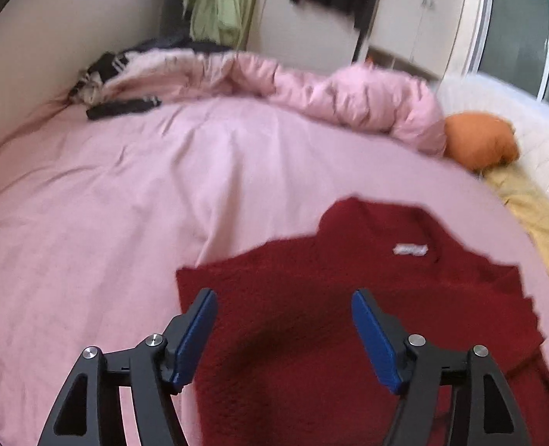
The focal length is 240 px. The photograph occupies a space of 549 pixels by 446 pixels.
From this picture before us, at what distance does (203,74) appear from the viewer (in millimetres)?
659

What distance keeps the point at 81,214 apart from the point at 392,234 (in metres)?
0.41

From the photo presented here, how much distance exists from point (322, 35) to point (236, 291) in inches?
60.15

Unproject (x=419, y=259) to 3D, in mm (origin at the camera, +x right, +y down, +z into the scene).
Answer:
(189, 47, 268)

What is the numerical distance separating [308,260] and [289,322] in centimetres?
8.5

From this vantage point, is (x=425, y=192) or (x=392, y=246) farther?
(x=425, y=192)

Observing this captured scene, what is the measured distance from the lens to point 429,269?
25.3 cm

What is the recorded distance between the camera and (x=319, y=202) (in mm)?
326

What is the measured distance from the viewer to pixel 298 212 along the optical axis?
0.985 feet

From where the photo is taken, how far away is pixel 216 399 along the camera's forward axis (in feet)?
0.37

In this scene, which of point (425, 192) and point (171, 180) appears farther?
point (425, 192)

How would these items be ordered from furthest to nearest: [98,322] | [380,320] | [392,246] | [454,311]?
[392,246]
[454,311]
[98,322]
[380,320]

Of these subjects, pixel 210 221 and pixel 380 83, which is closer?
pixel 210 221

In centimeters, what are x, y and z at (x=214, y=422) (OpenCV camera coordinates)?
(-3.7, 11.7, 10.1)

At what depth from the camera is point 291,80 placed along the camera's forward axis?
66.0cm

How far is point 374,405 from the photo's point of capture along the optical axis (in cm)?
11.4

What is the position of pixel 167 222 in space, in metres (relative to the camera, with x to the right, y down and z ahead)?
(-0.115, -0.001, 0.239)

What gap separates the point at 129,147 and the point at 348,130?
22.32 inches

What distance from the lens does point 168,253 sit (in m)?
0.21

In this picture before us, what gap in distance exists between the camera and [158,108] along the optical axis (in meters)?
0.54

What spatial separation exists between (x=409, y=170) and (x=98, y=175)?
64.0 centimetres

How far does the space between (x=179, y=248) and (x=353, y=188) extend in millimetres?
287

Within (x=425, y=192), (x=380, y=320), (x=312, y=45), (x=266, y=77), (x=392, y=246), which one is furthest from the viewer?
(x=312, y=45)
